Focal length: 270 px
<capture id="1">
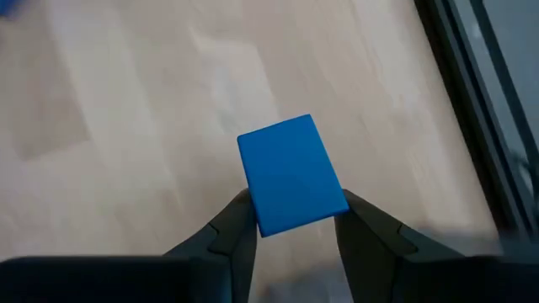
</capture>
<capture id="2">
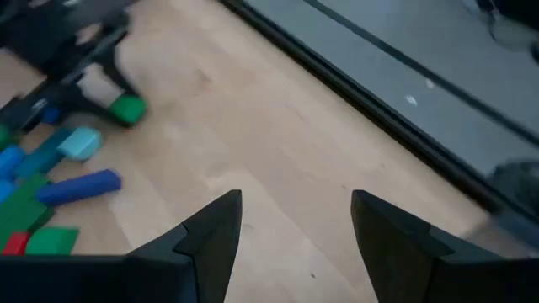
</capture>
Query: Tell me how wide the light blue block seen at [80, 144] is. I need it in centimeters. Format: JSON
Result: {"value_cm": 4.2}
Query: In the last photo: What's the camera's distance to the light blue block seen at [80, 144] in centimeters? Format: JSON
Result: {"value_cm": 31.1}
